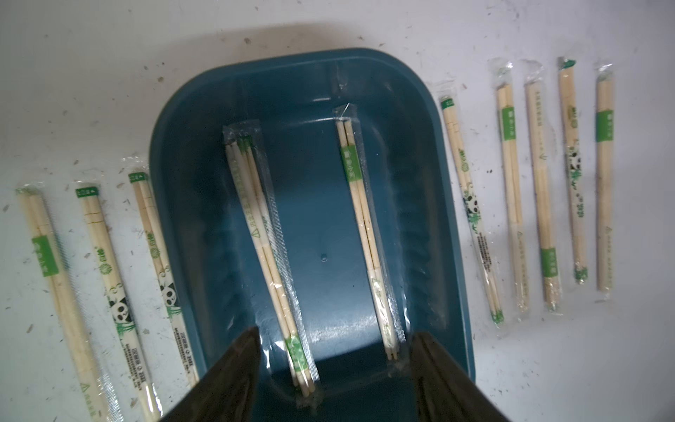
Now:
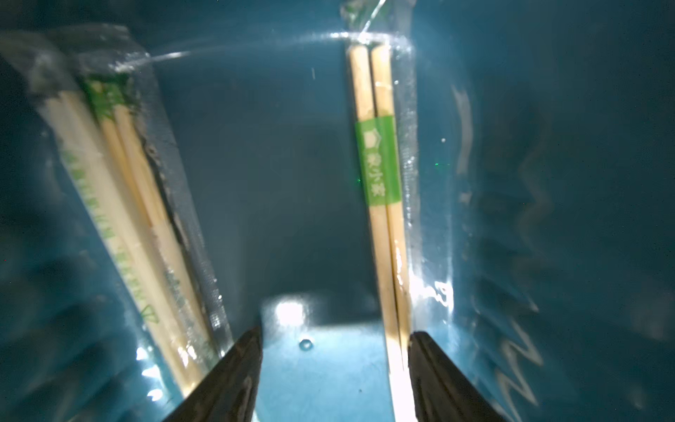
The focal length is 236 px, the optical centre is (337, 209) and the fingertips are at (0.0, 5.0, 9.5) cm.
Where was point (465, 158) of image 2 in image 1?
[386, 160]
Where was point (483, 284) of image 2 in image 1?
[403, 215]
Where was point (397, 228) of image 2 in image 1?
[361, 191]
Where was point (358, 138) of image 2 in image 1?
[342, 154]
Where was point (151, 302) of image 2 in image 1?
[257, 227]
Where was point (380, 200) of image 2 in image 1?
[353, 179]
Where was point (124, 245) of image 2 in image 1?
[248, 201]
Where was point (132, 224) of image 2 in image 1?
[252, 192]
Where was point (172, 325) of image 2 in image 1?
[265, 240]
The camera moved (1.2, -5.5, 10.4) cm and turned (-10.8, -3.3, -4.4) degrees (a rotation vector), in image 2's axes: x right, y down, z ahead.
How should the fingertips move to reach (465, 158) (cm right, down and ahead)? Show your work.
In image 1: (386, 160)
Lens distortion: small
Corrected for the turn = (386, 160) rotated by (10.8, 3.3, 4.4) degrees = (409, 115)
Disparity in x = 409 - 465 = -56 px
Pixels from centre = 409 - 337 = 72 px
Depth = (focal length · move right - pixels from centre · move ahead) / disparity = (236 · 1.2 - 72 · 10.4) / (-56) = (283.2 - 748.8) / (-56) = -465.6 / (-56) = 8.3 cm
Right of the camera = (x - centre x) · depth / focal length = (465 - 337) · 8.3 / 236 = 4.5 cm
Down from the camera = (y - centre y) · depth / focal length = (158 - 209) · 8.3 / 236 = -1.8 cm
Offset = (right, down, depth) - fingertips = (4.5, -1.8, 8.3) - (0.0, 5.0, 9.5) = (4.5, -6.8, -1.2) cm
Would closing now pinch that exact spot? no
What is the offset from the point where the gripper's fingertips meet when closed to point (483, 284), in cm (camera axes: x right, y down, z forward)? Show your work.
In image 1: (403, 215)
Lens distortion: small
Corrected for the turn = (403, 215) rotated by (10.8, 3.3, 4.4) degrees = (420, 176)
Disparity in y = 176 - 284 = -108 px
Pixels from centre = 176 - 209 = -33 px
Depth = (focal length · move down - pixels from centre · move ahead) / disparity = (236 · (-5.5) - (-33) · 10.4) / (-108) = (-1298 - (-343.2)) / (-108) = -954.8 / (-108) = 8.8 cm
Right of the camera ≈ 5.5 cm
Down from the camera ≈ 2.6 cm
Offset = (right, down, depth) - fingertips = (5.5, 2.6, 8.8) - (0.0, 5.0, 9.5) = (5.5, -2.4, -0.7) cm
Would closing now pinch that exact spot? no
